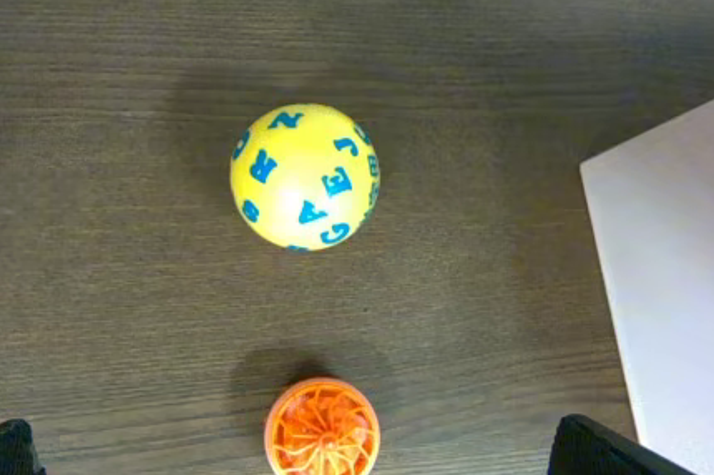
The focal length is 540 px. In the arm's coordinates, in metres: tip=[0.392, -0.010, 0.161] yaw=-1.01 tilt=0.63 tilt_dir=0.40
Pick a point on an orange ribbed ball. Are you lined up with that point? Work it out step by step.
Orange ribbed ball: pixel (322, 437)
Spot straight below the gripper: (258, 385)
Offset right in the image ≈ 0.027 m
Offset up in the image ≈ -0.021 m
Image right, in the arm's axes = (cos(yaw), sin(yaw)) = (cos(-1.01), sin(-1.01)) = (0.532, -0.847)
Image up, in the arm's axes = (-sin(yaw), cos(yaw)) = (0.847, 0.532)
Move = offset right × image right + offset up × image up = 0.027 × (0.532, -0.847) + (-0.021) × (0.847, 0.532) = (-0.003, -0.034) m
New position = tip + move = (0.392, -0.010) + (-0.003, -0.034) = (0.389, -0.044) m
Distance to move = √((-0.003)² + (-0.034)²) = 0.034 m
Lined up (within 0.02 m)? 0.034 ≥ 0.02, so no
